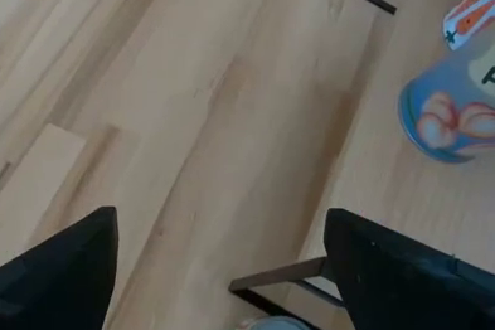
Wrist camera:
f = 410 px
Measured sideways from the fingers, the position of the peach-labelled can is 0.149 m right.
The along-axis distance from the fingertips to the peach-labelled can works out to 0.122 m.
